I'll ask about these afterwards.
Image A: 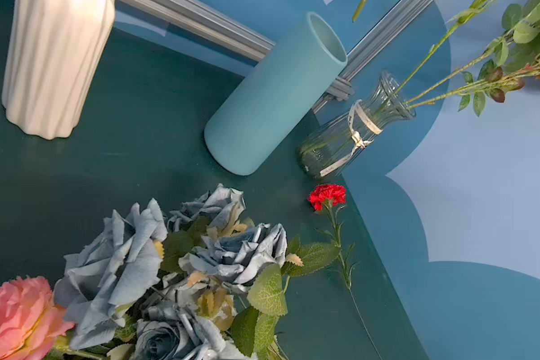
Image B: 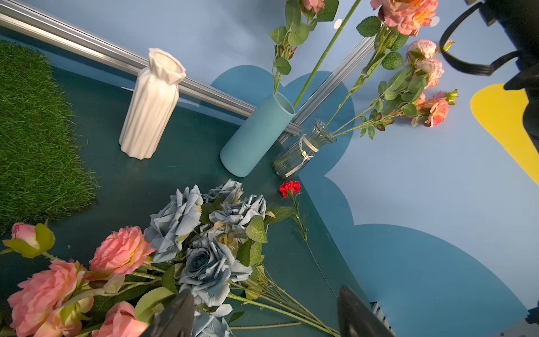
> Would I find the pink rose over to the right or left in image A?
Left.
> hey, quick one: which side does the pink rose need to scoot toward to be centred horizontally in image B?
Right.
